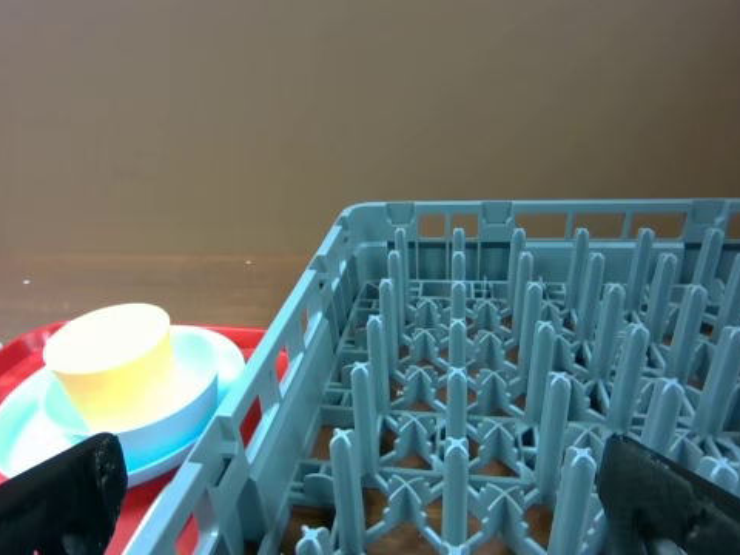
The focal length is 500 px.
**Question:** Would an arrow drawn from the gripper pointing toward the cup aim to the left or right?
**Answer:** left

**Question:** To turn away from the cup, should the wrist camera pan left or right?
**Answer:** right

